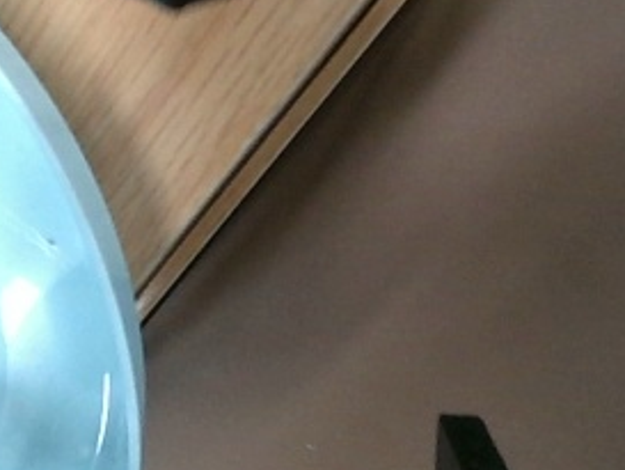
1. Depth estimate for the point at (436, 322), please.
Around 33.4 cm.
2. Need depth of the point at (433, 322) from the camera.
Around 33.4 cm.
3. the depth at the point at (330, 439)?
Around 36.6 cm.
